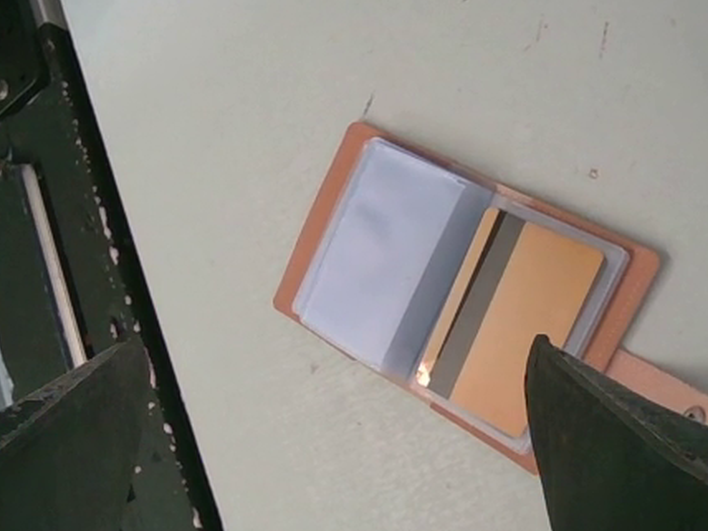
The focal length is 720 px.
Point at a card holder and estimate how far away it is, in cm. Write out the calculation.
Location: (445, 268)
Endpoints: (465, 429), (562, 210)
Apparent size = √((562 − 465)² + (429 − 210)²) = 240 px
Physical size ≈ 10.4 cm
Depth = focal length × physical size / apparent size = 720 × 10.4 / 240 = 31.2 cm
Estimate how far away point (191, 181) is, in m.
0.411
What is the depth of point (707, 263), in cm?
27.8
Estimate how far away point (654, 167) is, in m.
0.289
